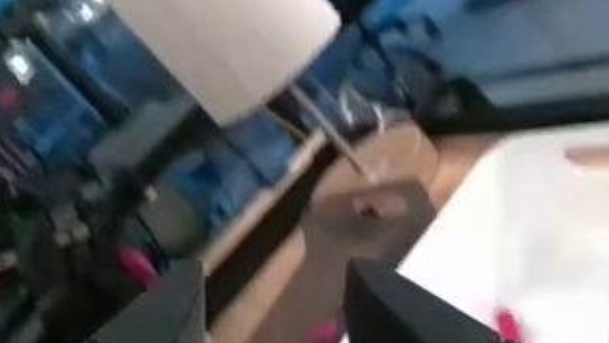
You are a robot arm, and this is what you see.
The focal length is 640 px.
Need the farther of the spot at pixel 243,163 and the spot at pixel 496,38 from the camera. spot at pixel 243,163
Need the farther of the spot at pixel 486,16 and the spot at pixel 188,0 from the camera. spot at pixel 486,16
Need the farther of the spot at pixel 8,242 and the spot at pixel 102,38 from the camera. spot at pixel 102,38
